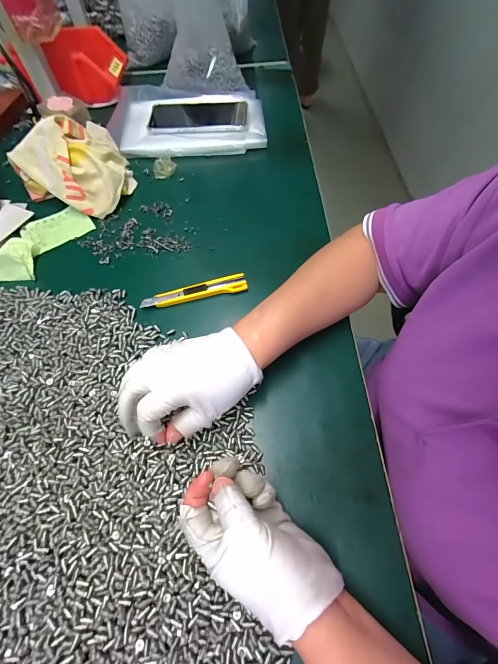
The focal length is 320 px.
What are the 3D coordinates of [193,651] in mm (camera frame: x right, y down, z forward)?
(-41, 234, 234)

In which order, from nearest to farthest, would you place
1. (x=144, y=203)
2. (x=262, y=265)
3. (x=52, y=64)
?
(x=262, y=265) < (x=144, y=203) < (x=52, y=64)

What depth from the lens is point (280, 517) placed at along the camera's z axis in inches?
10.09

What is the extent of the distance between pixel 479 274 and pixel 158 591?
0.35 meters

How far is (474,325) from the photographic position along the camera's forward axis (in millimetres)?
245

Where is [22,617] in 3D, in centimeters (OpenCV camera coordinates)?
(-17.6, 22.1, 24.8)

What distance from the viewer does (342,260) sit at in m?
0.34

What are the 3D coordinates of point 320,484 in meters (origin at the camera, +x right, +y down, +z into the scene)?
(0.066, 0.140, 0.292)

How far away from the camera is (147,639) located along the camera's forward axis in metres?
0.24

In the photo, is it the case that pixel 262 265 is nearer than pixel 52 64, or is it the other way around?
pixel 262 265

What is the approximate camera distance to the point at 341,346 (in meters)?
0.35

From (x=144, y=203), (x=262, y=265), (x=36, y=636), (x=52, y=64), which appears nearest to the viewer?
(x=36, y=636)

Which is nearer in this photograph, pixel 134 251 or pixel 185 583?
pixel 185 583

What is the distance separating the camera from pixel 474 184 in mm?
264

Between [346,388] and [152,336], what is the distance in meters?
0.22

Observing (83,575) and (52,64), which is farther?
(52,64)

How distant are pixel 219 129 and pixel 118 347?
397 millimetres

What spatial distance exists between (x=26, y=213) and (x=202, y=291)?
0.31m

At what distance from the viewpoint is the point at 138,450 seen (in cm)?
30.6

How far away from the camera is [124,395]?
0.28m

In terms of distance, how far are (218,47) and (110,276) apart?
448 millimetres

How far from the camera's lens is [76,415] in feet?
1.07

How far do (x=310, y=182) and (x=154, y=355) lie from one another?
1.244 ft
